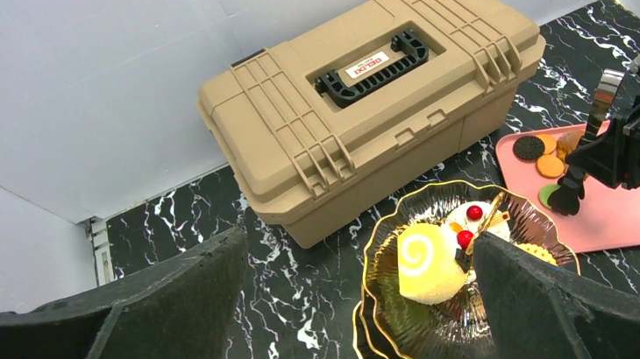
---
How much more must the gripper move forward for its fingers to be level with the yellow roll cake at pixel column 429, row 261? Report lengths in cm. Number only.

6

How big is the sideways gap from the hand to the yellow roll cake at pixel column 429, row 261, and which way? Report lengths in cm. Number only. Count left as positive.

-5

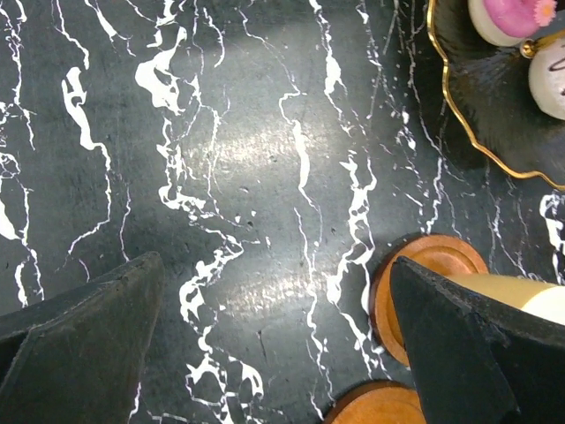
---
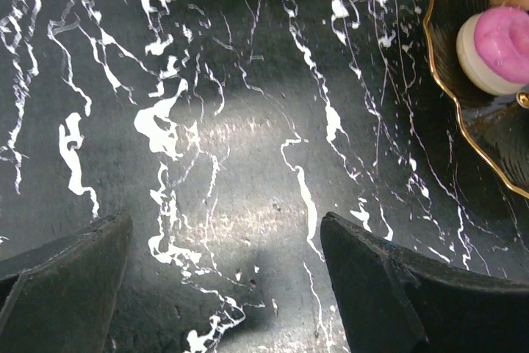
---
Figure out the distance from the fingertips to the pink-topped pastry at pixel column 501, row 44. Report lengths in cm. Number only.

25

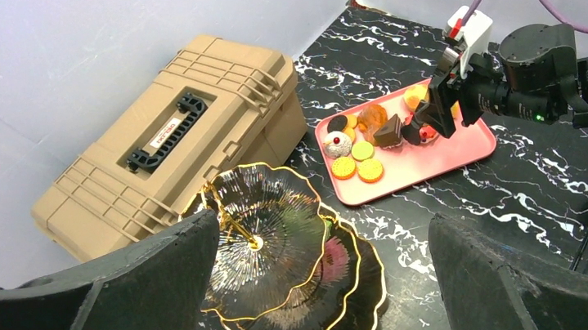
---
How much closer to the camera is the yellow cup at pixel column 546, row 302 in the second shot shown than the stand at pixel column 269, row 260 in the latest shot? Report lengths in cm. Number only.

16

